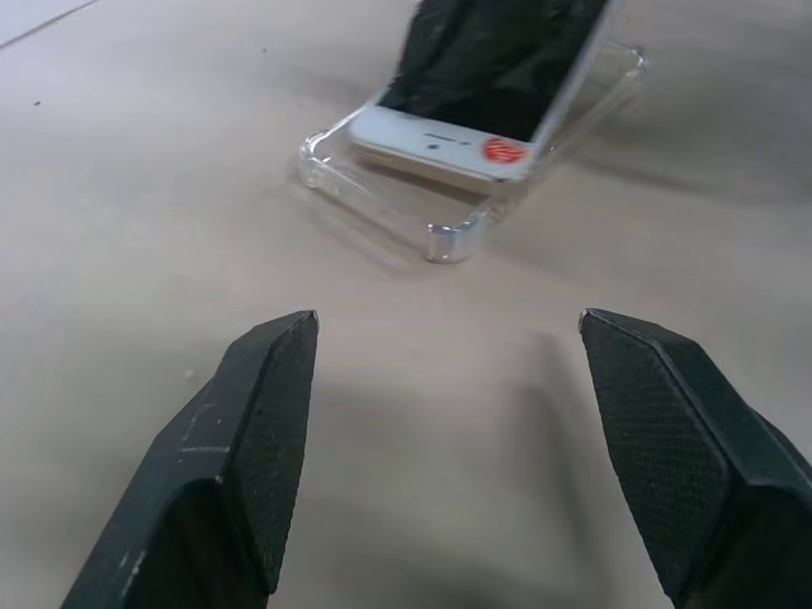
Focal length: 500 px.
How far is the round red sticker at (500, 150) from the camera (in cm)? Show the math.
Real size ≈ 1.1 cm
Edge pixels: (485, 147), (523, 156)
Size in the image = sqrt((523 - 485)^2 + (156 - 147)^2) = 39 px
Distance = focal length * real size / size in the image = 500 * 1.1 / 39 = 14.1 cm
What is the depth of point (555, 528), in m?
0.087
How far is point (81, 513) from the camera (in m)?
0.089
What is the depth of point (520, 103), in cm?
14.2
